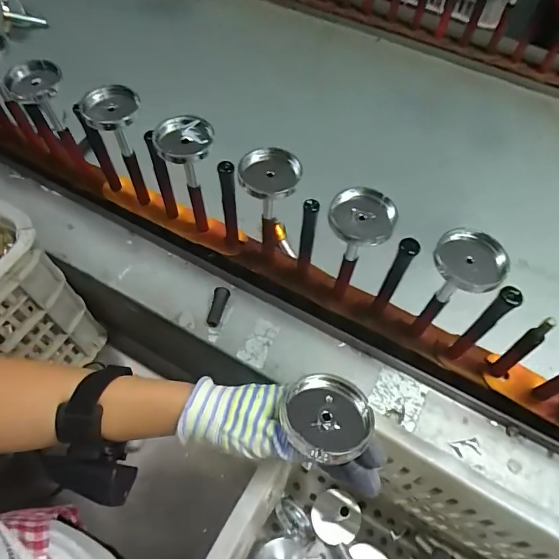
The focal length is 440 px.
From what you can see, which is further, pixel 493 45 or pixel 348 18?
pixel 348 18

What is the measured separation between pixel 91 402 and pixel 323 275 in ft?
1.04

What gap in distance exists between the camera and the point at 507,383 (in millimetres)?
503

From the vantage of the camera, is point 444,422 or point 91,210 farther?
point 91,210

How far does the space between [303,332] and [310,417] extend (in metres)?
0.25

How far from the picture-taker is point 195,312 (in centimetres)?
57.2

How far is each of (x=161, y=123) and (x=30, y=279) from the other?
237mm

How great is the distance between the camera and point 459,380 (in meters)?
0.52

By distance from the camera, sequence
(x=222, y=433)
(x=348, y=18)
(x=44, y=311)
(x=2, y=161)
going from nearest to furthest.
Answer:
(x=222, y=433), (x=44, y=311), (x=2, y=161), (x=348, y=18)

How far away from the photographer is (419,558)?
0.57 metres

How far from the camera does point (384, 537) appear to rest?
0.58m

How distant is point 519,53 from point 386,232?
734 millimetres

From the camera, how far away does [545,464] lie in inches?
18.88

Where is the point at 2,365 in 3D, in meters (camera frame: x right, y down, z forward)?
(-0.223, 0.069, 0.352)

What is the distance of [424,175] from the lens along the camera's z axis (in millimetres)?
922

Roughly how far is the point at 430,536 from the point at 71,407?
1.595 feet

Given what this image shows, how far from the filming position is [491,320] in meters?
0.44

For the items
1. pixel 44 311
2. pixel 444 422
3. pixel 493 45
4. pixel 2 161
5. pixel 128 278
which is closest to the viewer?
pixel 444 422

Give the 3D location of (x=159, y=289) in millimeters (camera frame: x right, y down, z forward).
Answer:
(-164, 14, 598)

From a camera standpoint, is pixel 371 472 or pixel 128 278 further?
pixel 128 278

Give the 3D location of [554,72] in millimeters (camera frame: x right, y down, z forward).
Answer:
(528, -397, 842)

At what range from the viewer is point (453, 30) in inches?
40.05

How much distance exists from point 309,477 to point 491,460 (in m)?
0.24
